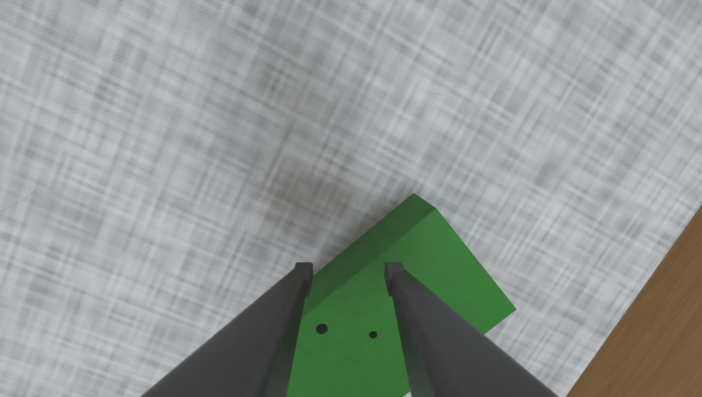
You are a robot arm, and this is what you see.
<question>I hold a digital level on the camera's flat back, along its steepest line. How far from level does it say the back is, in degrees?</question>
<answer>13 degrees</answer>
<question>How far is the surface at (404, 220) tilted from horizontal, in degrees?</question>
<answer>90 degrees</answer>
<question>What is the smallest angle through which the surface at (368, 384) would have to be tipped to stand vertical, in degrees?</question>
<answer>90 degrees</answer>
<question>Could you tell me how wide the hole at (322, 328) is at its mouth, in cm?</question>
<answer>0.7 cm</answer>
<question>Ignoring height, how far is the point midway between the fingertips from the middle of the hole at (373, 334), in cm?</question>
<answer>6.0 cm</answer>
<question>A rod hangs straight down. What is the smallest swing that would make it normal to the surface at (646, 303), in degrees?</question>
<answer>90 degrees</answer>
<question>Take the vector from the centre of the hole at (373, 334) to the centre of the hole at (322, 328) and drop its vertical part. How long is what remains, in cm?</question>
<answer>3.3 cm</answer>
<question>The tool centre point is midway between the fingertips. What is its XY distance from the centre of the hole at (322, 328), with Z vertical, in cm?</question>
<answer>5.4 cm</answer>
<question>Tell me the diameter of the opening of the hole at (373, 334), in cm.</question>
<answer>0.5 cm</answer>
